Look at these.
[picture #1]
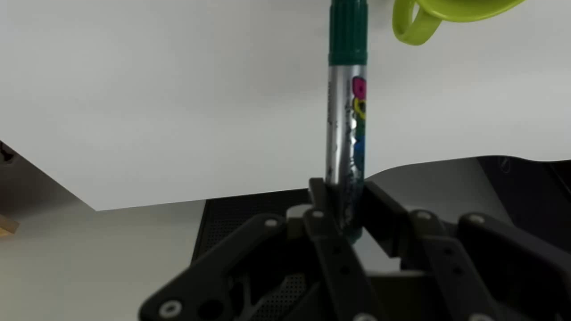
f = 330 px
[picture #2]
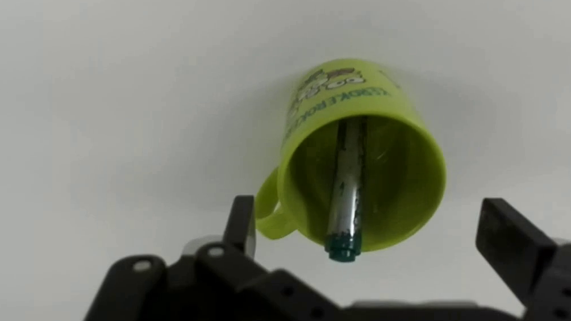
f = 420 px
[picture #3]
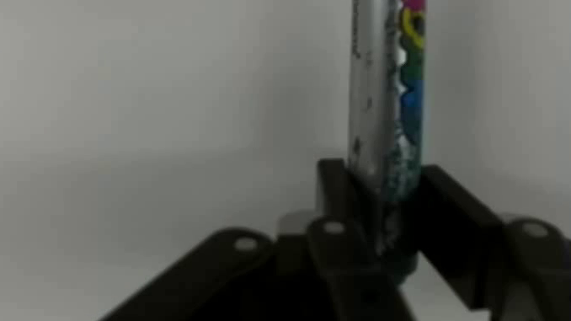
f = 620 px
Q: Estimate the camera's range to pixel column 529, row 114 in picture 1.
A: About 0.38 metres
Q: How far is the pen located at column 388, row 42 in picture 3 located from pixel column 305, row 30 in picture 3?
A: About 0.04 metres
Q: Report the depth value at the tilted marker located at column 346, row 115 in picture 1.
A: About 0.15 metres
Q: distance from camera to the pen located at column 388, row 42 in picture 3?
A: About 0.15 metres
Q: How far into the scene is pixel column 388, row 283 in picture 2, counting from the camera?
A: About 0.37 metres
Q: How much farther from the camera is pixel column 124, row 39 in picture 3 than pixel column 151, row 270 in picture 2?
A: 0.08 metres
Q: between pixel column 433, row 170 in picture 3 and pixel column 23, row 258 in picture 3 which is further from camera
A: Pixel column 23, row 258 in picture 3
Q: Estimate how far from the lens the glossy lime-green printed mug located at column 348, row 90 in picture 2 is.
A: About 0.21 metres
